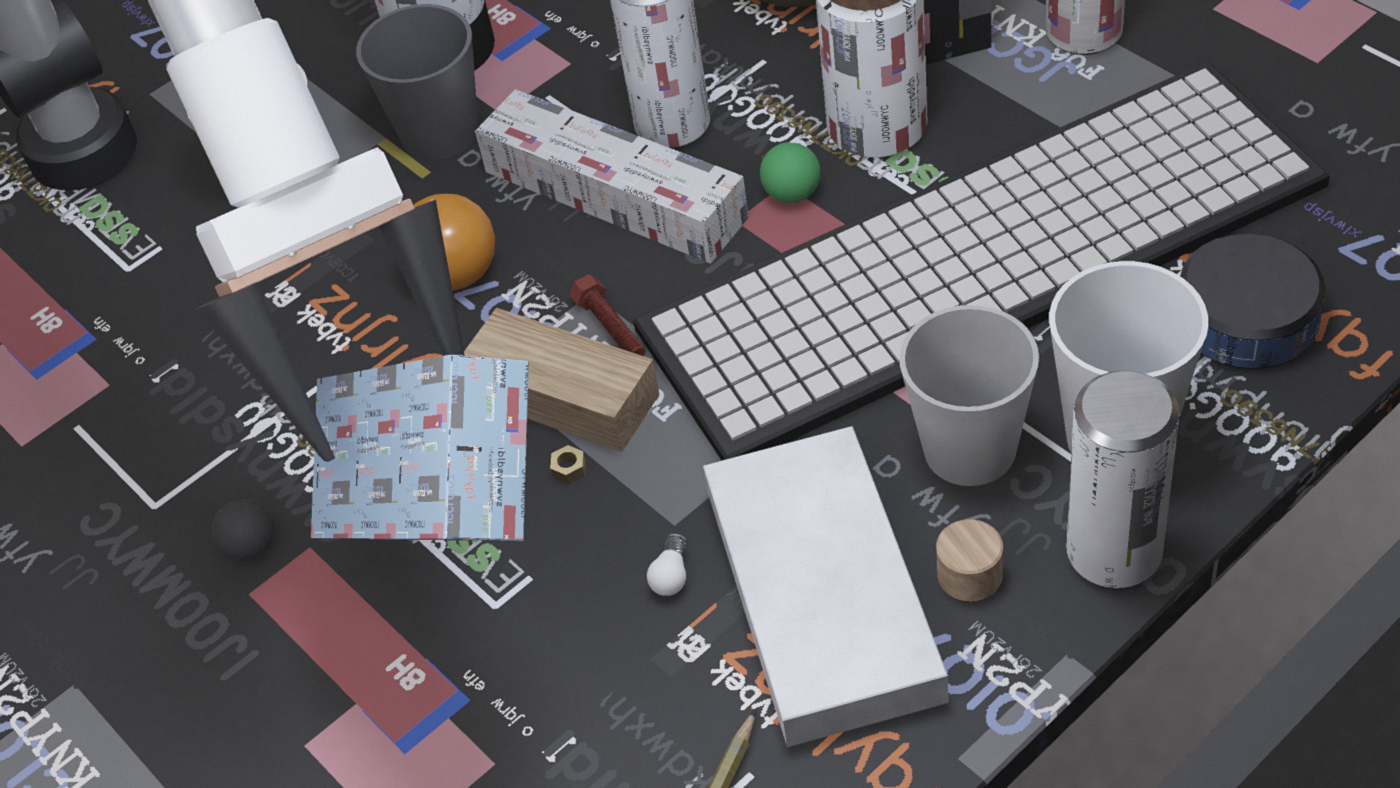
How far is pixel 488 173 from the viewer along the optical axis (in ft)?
4.511

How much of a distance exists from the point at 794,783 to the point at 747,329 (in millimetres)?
306

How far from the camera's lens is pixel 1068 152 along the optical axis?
130.4cm

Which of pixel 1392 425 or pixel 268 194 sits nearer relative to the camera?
pixel 268 194

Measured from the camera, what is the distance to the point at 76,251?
137.2 centimetres

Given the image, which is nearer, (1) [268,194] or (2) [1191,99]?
(1) [268,194]

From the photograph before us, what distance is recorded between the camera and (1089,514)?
1062mm

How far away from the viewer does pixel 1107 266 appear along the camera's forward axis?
43.92 inches

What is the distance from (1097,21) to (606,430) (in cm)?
45.4

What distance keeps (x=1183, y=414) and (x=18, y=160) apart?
839 mm

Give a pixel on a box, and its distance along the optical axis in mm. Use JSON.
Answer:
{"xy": [824, 587], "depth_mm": 1096}

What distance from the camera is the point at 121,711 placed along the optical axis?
1.132m

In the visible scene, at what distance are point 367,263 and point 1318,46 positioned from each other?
2.173ft

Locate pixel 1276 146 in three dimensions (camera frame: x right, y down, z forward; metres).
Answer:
(0.371, -0.159, 1.284)

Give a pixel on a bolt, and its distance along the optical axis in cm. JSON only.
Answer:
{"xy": [595, 301], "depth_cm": 126.9}

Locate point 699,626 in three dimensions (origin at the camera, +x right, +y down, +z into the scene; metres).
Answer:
(0.000, 0.131, 1.124)

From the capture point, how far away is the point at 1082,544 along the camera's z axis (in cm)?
108.9

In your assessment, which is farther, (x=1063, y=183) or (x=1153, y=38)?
(x=1153, y=38)

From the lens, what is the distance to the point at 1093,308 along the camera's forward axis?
44.64 inches
